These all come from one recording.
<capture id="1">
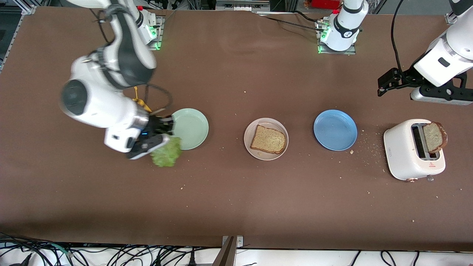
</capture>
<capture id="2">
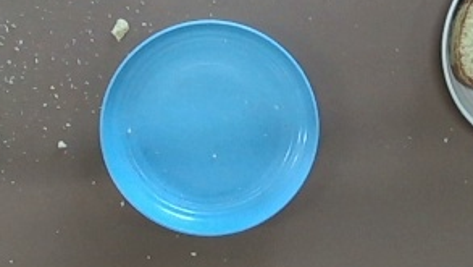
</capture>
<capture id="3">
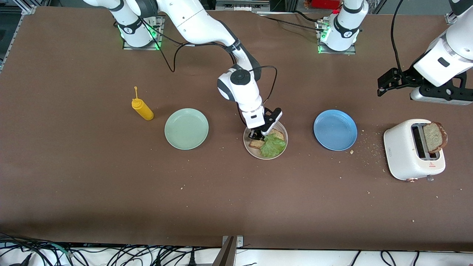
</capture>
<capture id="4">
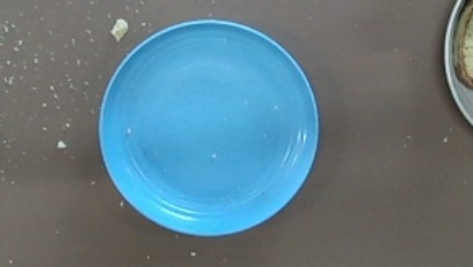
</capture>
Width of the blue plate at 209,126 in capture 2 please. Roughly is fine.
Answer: About 20 centimeters
